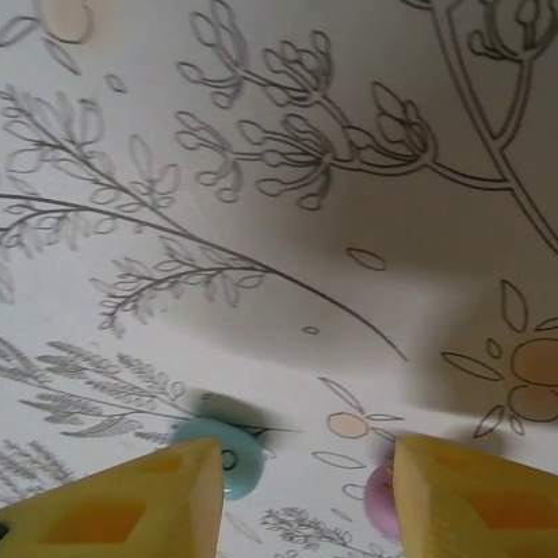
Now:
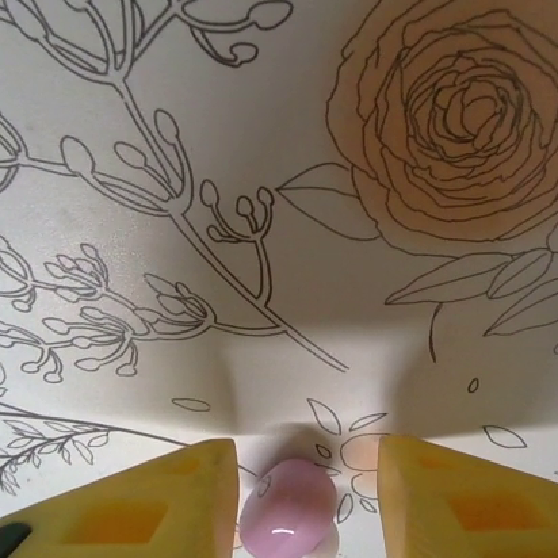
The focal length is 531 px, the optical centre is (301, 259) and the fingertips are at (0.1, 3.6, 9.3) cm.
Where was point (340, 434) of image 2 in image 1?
[523, 331]
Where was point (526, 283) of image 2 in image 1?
out of view
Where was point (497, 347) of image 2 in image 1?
out of view
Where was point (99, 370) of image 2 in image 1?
[280, 196]
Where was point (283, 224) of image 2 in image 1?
out of view
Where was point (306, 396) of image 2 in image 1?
[502, 276]
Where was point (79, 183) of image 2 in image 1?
out of view
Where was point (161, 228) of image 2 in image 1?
[415, 24]
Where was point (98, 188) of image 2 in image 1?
out of view
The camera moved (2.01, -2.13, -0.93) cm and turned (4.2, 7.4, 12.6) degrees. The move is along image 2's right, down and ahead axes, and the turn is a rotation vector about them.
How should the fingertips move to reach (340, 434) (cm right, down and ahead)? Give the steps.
Same point in image 1: (523, 331)
Lens distortion: small
Corrected for the turn = (523, 331) rotated by (-4.2, -7.4, -12.6) degrees = (462, 325)
Disparity in x = 462 - 340 = 122 px
Pixels from centre = 462 - 301 = 161 px
Depth = (focal length * move right - pixels from centre * move ahead) / disparity = (531 * 2.01 - 161 * (-0.93)) / 122 = (1067.31 - (-149.73)) / 122 = 1217.04 / 122 = 10.0 cm
Right of the camera = (x - centre x) * depth / focal length = (340 - 301) * 10.0 / 531 = 0.7 cm
Down from the camera = (y - centre y) * depth / focal length = (434 - 259) * 10.0 / 531 = 3.3 cm
From the fingertips = (right, down, depth) - fingertips = (0.7, 3.3, 10.0) - (0.1, 3.6, 9.3) = (0.6, -0.3, 0.7) cm
Would closing now pinch that exact spot? maybe
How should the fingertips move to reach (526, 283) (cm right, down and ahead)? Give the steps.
Same point in image 1: out of view, so can't triangulate
Depth by eye ~ 8.0 cm
Right of the camera = (x - centre x) * depth / focal length = (526 - 301) * 8.0 / 531 = 3.4 cm
Down from the camera = (y - centre y) * depth / focal length = (283 - 259) * 8.0 / 531 = 0.4 cm
From the fingertips = (right, down, depth) - fingertips = (3.4, 0.4, 8.0) - (0.1, 3.6, 9.3) = (3.3, -3.2, -1.3) cm
Would closing now pinch that exact spot? no
